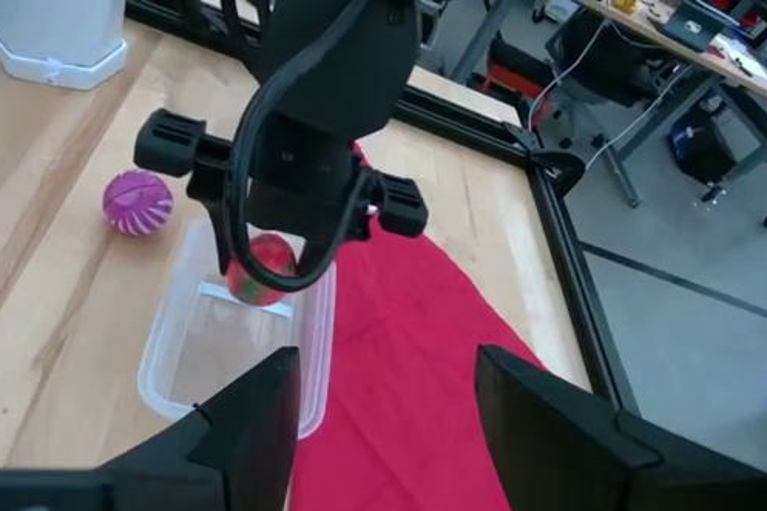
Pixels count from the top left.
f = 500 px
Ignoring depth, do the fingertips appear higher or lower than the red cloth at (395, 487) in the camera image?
higher
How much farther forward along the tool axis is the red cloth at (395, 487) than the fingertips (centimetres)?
20
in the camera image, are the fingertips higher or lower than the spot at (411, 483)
higher
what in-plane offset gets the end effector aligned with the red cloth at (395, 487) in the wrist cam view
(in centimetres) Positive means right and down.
[3, 22]
